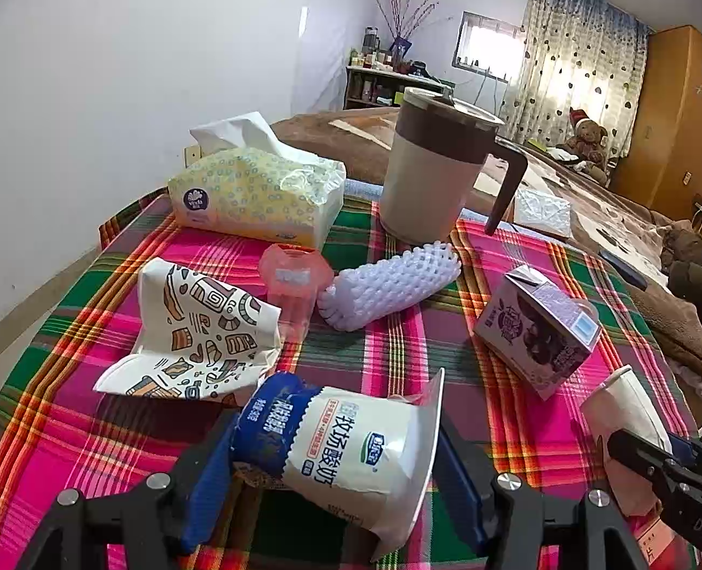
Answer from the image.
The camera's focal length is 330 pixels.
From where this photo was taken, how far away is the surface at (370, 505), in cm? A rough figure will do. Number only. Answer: 8
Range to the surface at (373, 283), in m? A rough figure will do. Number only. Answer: 0.19
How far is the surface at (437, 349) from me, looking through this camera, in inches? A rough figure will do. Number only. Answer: 8
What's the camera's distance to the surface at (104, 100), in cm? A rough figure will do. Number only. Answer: 72
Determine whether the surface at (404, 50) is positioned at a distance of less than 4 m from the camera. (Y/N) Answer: Y
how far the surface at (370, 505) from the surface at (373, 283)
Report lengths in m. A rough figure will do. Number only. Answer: 0.13
